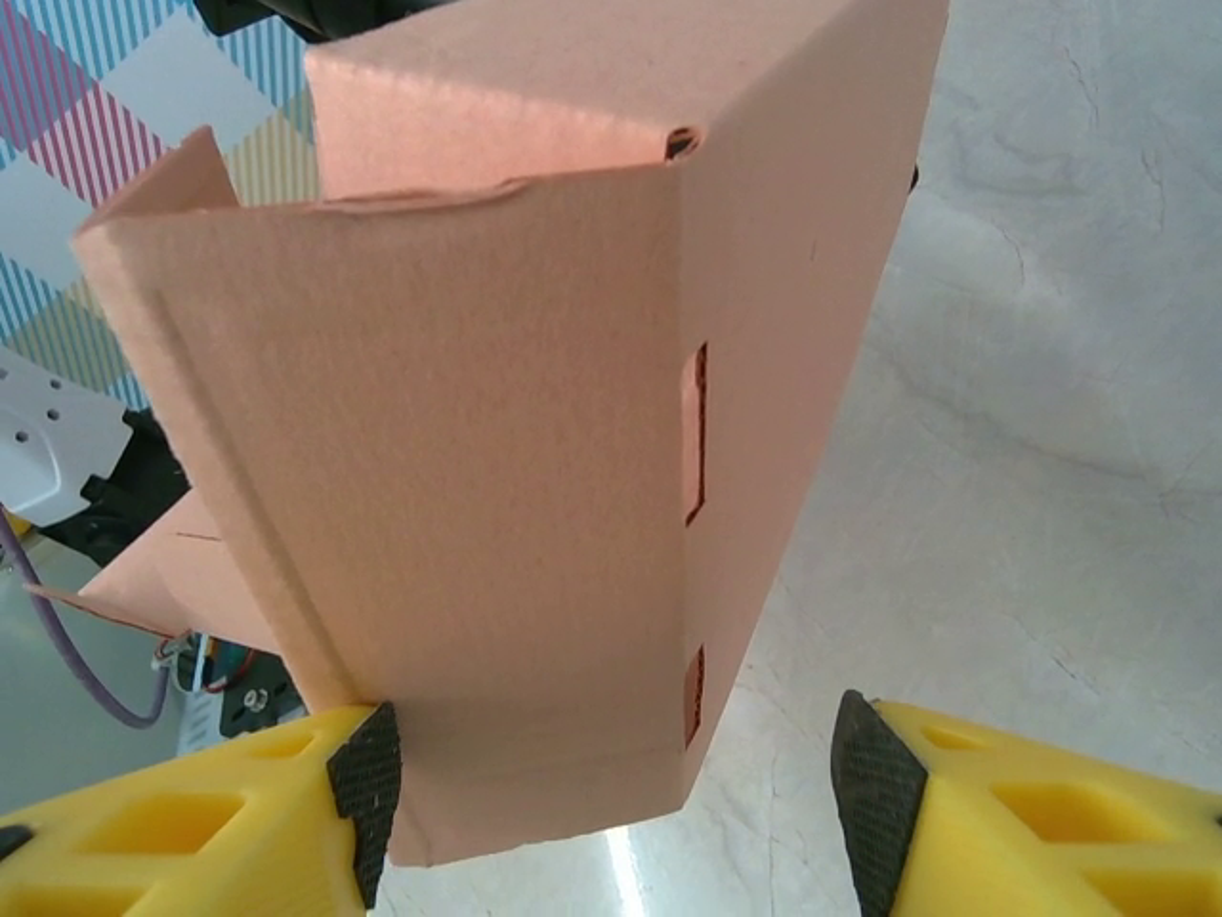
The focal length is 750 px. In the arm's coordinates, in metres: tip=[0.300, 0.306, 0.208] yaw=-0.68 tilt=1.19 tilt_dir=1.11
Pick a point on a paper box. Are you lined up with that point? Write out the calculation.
Paper box: at (573, 381)
Where the gripper would land, going straight down: (691, 791)
Gap right in the picture: about 0.018 m (measured in the arm's xy plane; from this camera angle, the point appears left of the landing spot)
Gap up in the picture: about 0.019 m
Picture right, in the arm's axes = (cos(yaw), sin(yaw)) = (cos(-0.68), sin(-0.68)) = (0.778, -0.629)
Picture up, in the arm's axes = (-sin(yaw), cos(yaw)) = (0.629, 0.778)
Move = gap right * picture right + gap up * picture up = 0.018 * (0.778, -0.629) + 0.019 * (0.629, 0.778) = (0.026, 0.003) m
Goal = tip + move = (0.300, 0.306) + (0.026, 0.003) = (0.326, 0.309) m
Distance to move = sqrt(0.026^2 + 0.003^2) = 0.026 m
Lined up (within 0.02 m)? 0.026 >= 0.02, so no
